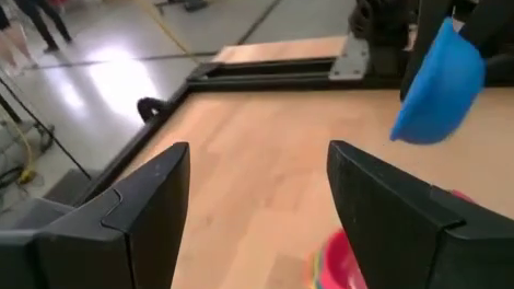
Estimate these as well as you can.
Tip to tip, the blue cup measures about 48 mm.
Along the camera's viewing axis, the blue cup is 142 mm out.
